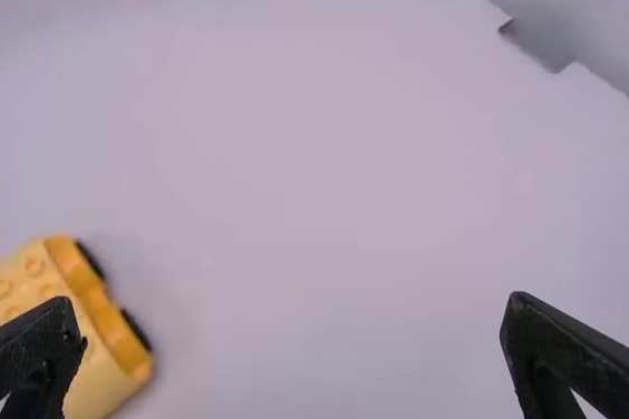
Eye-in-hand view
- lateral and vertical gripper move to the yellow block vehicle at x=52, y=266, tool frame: 115 millimeters to the left; 65 millimeters down
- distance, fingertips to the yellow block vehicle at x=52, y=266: 163 millimeters
